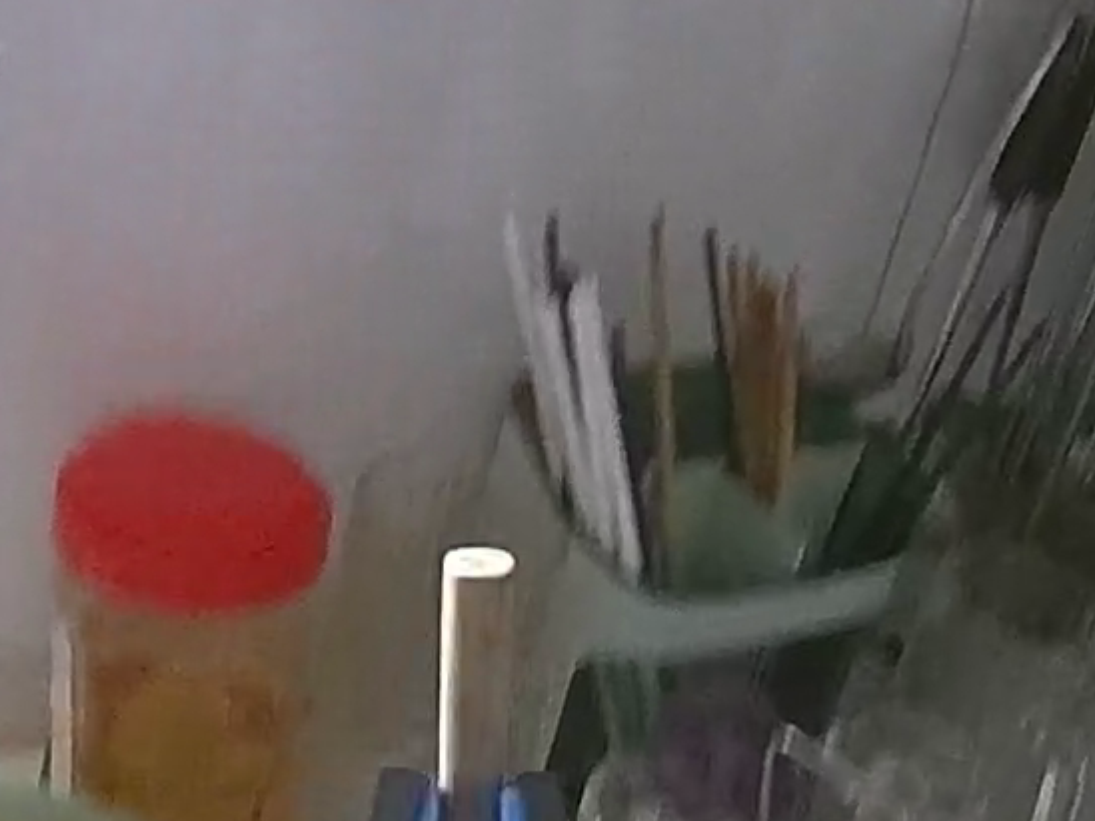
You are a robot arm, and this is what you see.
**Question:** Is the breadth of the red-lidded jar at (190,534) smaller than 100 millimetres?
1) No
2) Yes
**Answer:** 2

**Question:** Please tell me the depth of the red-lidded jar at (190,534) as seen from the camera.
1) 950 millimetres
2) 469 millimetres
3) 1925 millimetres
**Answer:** 2

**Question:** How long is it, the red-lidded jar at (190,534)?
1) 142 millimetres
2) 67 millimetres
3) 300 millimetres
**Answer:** 1

